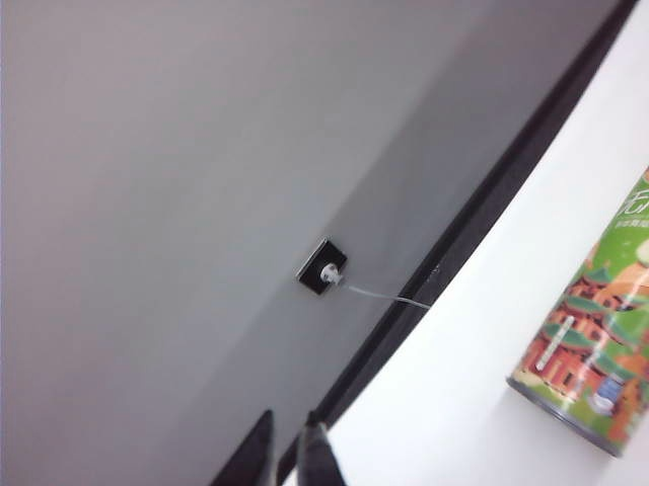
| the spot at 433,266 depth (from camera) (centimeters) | 100.2 |
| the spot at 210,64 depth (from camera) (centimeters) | 50.2 |
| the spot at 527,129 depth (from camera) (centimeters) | 100.9 |
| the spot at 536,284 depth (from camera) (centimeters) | 33.3 |
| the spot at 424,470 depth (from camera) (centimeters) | 31.3 |
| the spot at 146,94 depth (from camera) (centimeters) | 47.1 |
